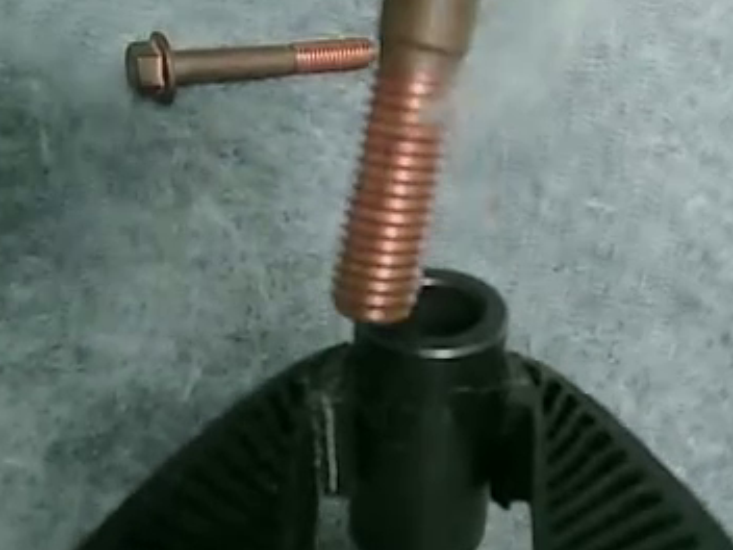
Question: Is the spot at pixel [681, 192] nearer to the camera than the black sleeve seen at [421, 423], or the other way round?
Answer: the black sleeve seen at [421, 423]

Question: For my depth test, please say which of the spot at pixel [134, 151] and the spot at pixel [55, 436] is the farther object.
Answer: the spot at pixel [134, 151]

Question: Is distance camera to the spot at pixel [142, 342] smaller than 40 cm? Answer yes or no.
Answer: yes

